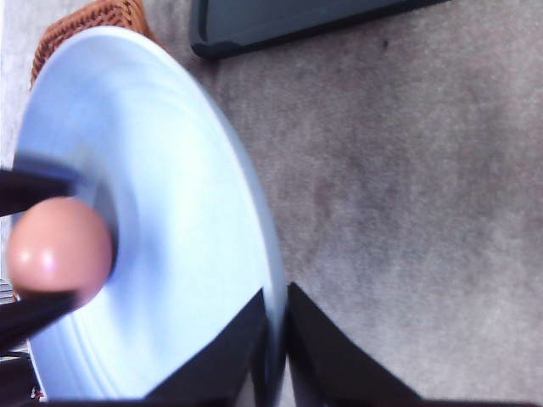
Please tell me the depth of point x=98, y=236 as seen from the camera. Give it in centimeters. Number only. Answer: 18.1
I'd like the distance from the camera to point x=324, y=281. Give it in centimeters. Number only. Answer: 21.5
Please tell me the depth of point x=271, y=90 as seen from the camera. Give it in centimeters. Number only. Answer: 24.9
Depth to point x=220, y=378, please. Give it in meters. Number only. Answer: 0.071
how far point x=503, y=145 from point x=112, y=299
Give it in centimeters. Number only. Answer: 19.4
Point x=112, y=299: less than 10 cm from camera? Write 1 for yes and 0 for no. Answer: 0
